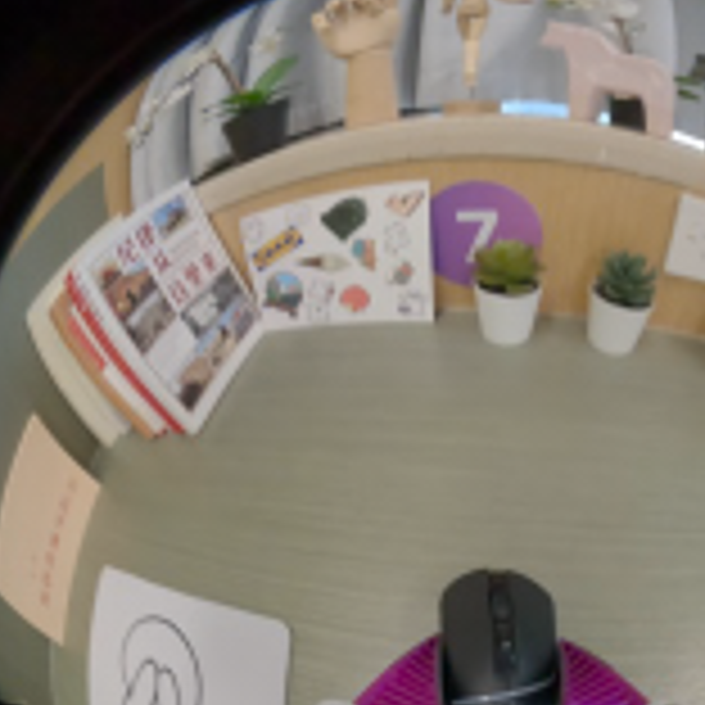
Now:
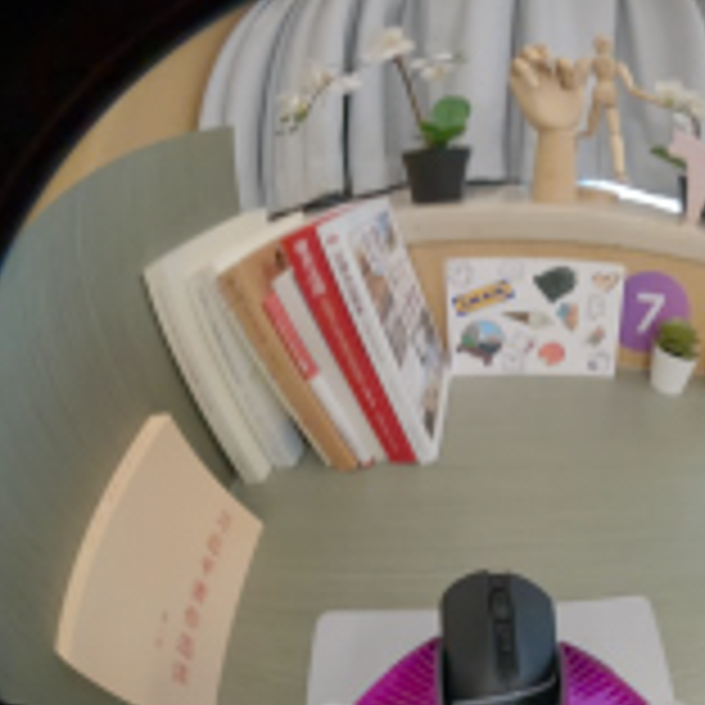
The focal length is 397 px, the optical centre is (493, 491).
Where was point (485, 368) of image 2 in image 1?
[292, 321]
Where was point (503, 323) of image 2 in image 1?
[299, 271]
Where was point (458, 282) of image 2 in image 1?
[252, 238]
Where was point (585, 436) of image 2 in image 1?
[340, 403]
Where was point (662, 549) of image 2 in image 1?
[341, 570]
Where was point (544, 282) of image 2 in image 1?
[332, 219]
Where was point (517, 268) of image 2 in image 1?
[303, 211]
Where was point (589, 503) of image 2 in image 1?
[291, 494]
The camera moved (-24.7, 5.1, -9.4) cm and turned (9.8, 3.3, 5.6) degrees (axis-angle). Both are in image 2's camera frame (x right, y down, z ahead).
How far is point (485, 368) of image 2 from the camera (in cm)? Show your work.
Same point in image 1: (292, 321)
Lens distortion: too large to triangulate
Depth by eye ≈ 47.1 cm
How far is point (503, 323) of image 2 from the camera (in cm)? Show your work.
Same point in image 1: (299, 271)
Lens distortion: too large to triangulate
Depth by eye ≈ 43.5 cm
